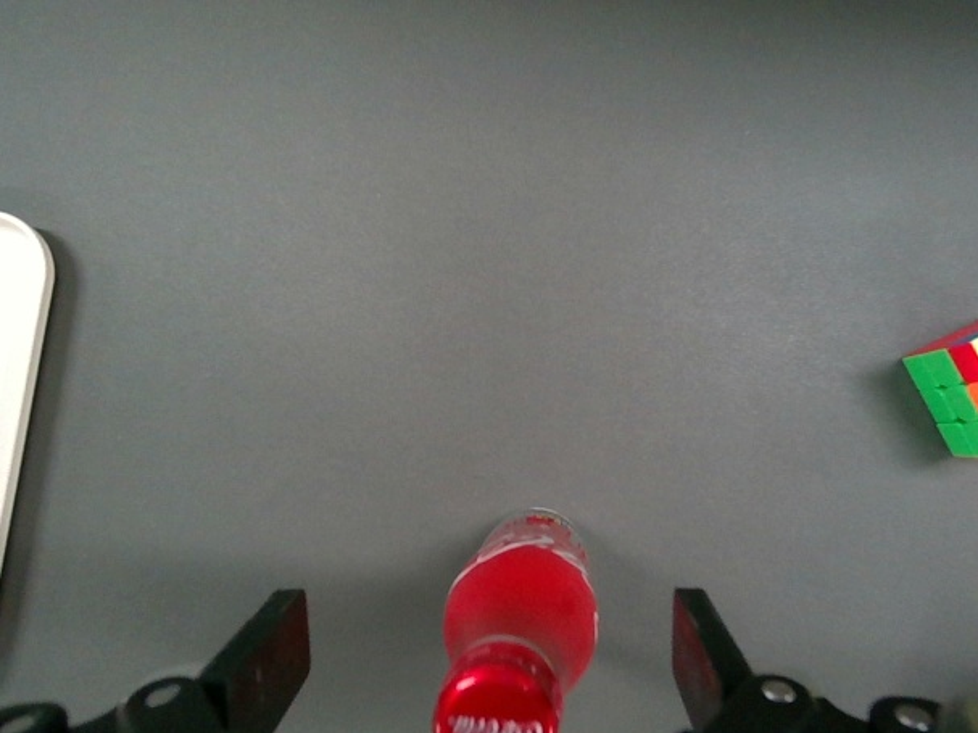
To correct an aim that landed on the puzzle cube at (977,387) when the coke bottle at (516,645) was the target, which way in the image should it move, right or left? Left
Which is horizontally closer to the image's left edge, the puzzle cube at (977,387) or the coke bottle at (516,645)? The coke bottle
